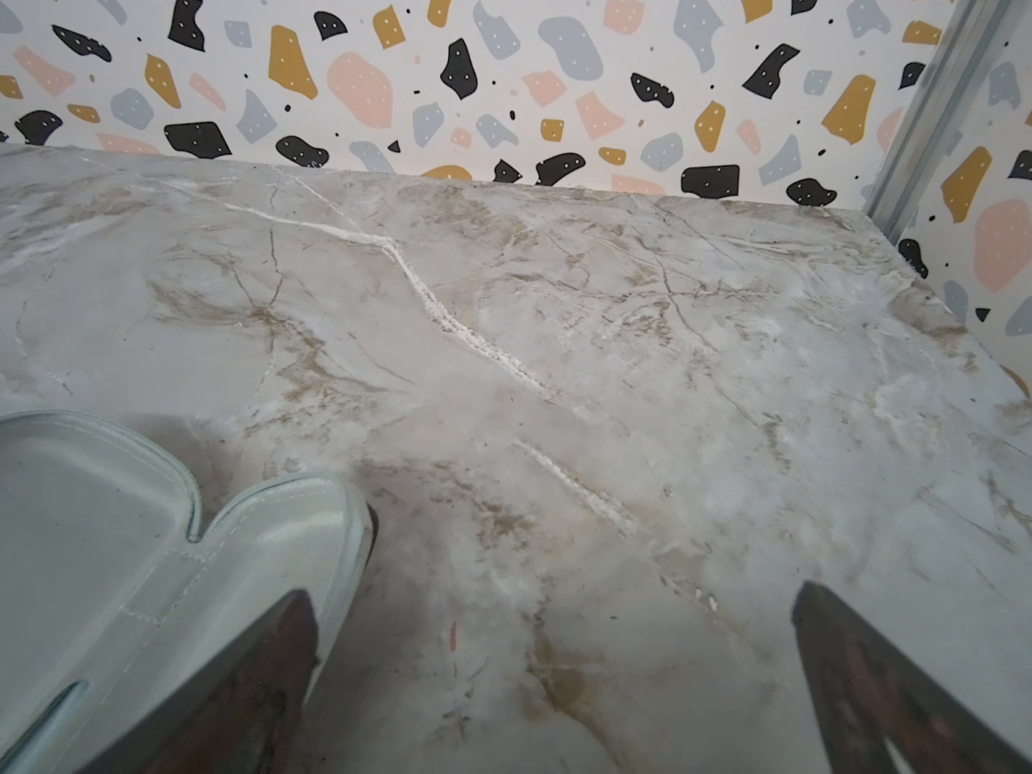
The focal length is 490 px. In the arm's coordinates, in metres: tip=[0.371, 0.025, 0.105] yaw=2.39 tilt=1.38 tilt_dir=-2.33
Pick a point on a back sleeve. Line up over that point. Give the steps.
Back sleeve: pixel (23, 542)
Going straight down, the gripper lands at: (539, 762)
Error right in the picture ≈ -0.204 m
Error up in the picture ≈ 0.059 m
Picture right, in the arm's axes = (cos(yaw), sin(yaw)) = (cos(2.39), sin(2.39)) = (-0.731, 0.683)
Picture up, in the arm's axes = (-sin(yaw), cos(yaw)) = (-0.683, -0.731)
Move = error right · picture right + error up · picture up = -0.204 · (-0.731, 0.683) + 0.059 · (-0.683, -0.731) = (0.109, -0.182) m
Goal = tip + move = (0.371, 0.025) + (0.109, -0.182) = (0.480, -0.157) m
Length of the move = √(0.109² + (-0.182)²) = 0.212 m
Lined up to begin with (within 0.02 m)? 0.212 ≥ 0.02, so no
